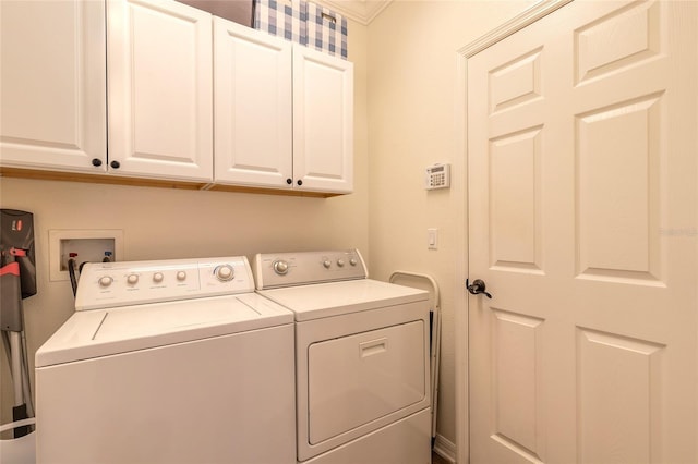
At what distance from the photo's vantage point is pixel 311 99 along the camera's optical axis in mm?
1762

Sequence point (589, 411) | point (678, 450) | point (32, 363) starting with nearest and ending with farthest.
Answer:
point (678, 450) < point (589, 411) < point (32, 363)

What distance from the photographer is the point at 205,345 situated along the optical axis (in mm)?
1063

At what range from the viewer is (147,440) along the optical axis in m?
0.98

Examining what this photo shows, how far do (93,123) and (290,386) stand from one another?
123 centimetres

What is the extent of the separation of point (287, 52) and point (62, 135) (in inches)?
40.9

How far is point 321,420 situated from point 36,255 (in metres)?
1.40

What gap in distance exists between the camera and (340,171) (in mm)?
1872

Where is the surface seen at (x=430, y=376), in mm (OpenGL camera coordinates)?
(423, -752, -1715)

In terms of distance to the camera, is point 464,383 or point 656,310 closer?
point 656,310

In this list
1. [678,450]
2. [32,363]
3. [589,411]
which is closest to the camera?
[678,450]

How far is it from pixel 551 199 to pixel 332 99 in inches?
47.3

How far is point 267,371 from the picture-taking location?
1165 millimetres

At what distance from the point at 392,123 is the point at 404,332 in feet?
4.42

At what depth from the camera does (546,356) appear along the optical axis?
1.36m

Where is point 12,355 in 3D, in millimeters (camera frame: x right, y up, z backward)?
(-1295, -476, -1269)

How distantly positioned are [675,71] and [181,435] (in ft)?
6.25

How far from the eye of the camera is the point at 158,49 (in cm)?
136

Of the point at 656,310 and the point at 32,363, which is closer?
the point at 656,310

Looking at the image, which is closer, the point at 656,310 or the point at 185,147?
the point at 656,310

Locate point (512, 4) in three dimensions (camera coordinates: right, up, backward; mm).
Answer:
(722, 1007, -1460)

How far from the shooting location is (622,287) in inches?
44.9

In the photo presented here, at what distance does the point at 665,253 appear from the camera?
105 centimetres
